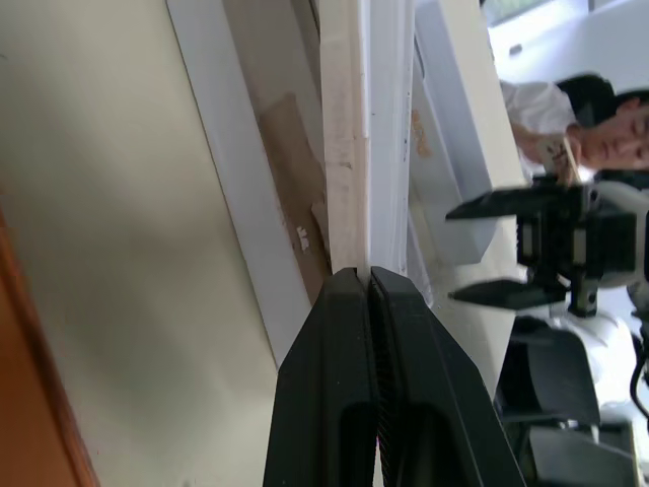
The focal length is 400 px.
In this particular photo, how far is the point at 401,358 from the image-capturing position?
64mm

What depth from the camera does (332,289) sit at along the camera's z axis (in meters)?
0.080

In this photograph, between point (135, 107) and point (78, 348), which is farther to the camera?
point (135, 107)

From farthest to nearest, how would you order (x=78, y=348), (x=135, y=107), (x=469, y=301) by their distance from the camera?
1. (x=469, y=301)
2. (x=135, y=107)
3. (x=78, y=348)

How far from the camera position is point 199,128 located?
0.134 m

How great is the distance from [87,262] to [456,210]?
0.216 meters

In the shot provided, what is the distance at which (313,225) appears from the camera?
166mm

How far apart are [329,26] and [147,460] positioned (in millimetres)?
110

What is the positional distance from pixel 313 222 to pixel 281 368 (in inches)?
4.12

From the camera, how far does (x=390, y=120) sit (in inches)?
4.00

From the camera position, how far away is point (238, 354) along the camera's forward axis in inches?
5.20

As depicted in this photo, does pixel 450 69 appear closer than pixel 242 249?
No

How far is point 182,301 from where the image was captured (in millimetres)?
119

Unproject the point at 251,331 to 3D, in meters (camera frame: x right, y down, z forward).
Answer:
(-0.025, 0.030, 0.139)

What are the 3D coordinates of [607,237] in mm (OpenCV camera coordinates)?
(152, -4, 213)

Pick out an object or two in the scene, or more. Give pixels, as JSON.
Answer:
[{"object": "person", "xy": [569, 121]}]

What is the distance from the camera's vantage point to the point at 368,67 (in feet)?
0.302

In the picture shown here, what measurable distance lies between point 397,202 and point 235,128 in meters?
0.066
